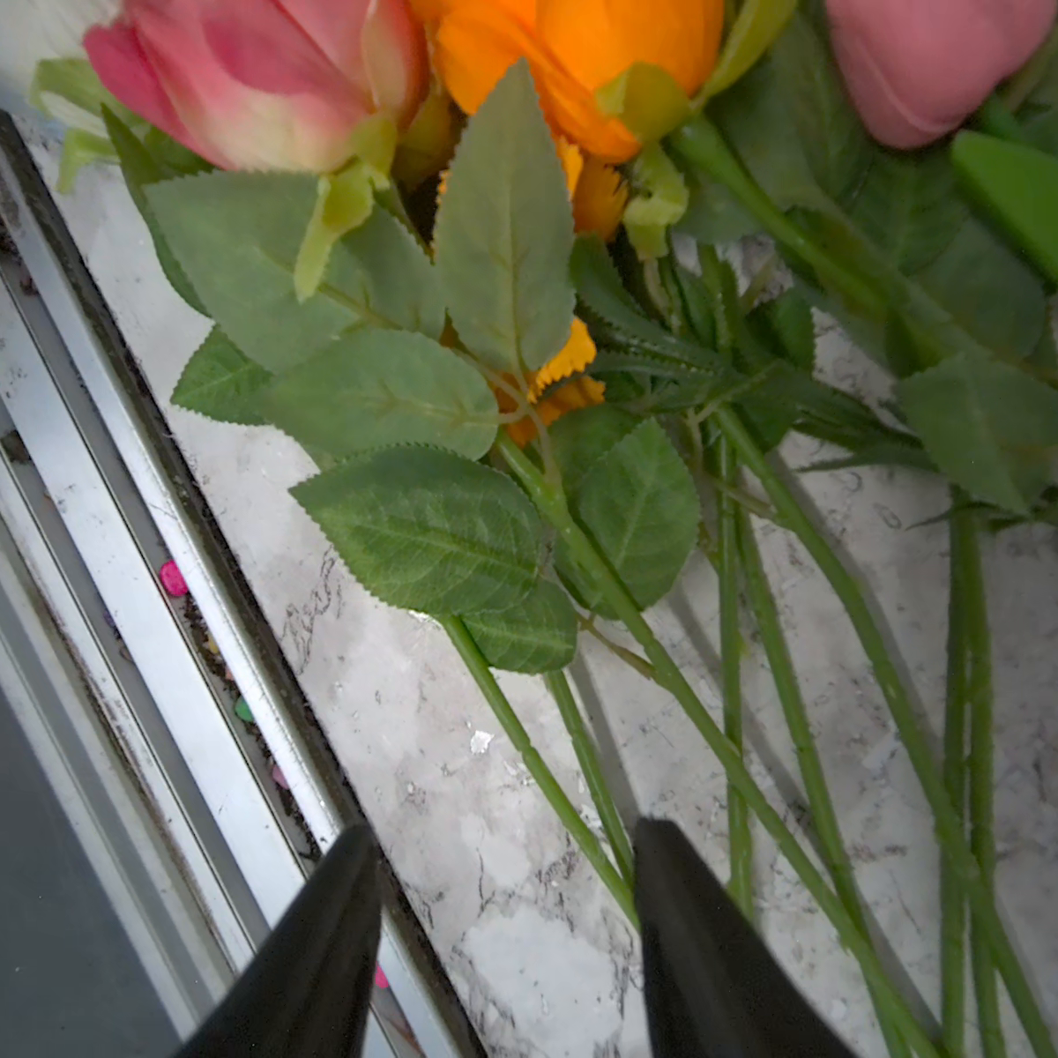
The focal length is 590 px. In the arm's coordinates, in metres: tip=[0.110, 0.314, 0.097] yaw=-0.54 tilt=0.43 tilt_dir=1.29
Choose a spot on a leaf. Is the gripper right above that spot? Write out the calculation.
Leaf: pixel (432, 526)
Going straight down, the gripper lands at: (531, 680)
Gap right in the picture: about -0.022 m
Gap up in the picture: about 0.049 m
Picture right, in the arm's axes = (cos(yaw), sin(yaw)) = (cos(-0.54), sin(-0.54)) = (0.858, -0.514)
Picture up, in the arm's axes = (-sin(yaw), cos(yaw)) = (0.514, 0.858)
Move = gap right * picture right + gap up * picture up = -0.022 * (0.858, -0.514) + 0.049 * (0.514, 0.858) = (0.006, 0.053) m
New position = tip + move = (0.110, 0.314) + (0.006, 0.053) = (0.116, 0.367) m
Distance to move = sqrt(0.006^2 + 0.053^2) = 0.053 m
Lined up (within 0.02 m)? 0.053 >= 0.02, so no
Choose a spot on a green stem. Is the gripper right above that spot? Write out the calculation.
Green stem: pixel (467, 648)
Going straight down, the gripper lands at: (531, 680)
Gap right in the picture: about -0.016 m
Gap up in the picture: about 0.016 m
Picture right, in the arm's axes = (cos(yaw), sin(yaw)) = (cos(-0.54), sin(-0.54)) = (0.858, -0.514)
Picture up, in the arm's axes = (-sin(yaw), cos(yaw)) = (0.514, 0.858)
Move = gap right * picture right + gap up * picture up = -0.016 * (0.858, -0.514) + 0.016 * (0.514, 0.858) = (-0.006, 0.022) m
New position = tip + move = (0.110, 0.314) + (-0.006, 0.022) = (0.104, 0.336) m
Distance to move = sqrt((-0.006)^2 + 0.022^2) = 0.023 m
Lined up (within 0.02 m)? 0.023 >= 0.02, so no
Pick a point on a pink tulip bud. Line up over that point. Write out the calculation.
Pink tulip bud: pixel (262, 78)
Going straight down, the gripper lands at: (531, 680)
Gap right in the picture: about -0.044 m
Gap up in the picture: about 0.124 m
Picture right, in the arm's axes = (cos(yaw), sin(yaw)) = (cos(-0.54), sin(-0.54)) = (0.858, -0.514)
Picture up, in the arm's axes = (-sin(yaw), cos(yaw)) = (0.514, 0.858)
Move = gap right * picture right + gap up * picture up = -0.044 * (0.858, -0.514) + 0.124 * (0.514, 0.858) = (0.026, 0.129) m
New position = tip + move = (0.110, 0.314) + (0.026, 0.129) = (0.136, 0.443) m
Distance to move = sqrt(0.026^2 + 0.129^2) = 0.132 m
Lined up before the move (within 0.02 m)? 0.132 >= 0.02, so no
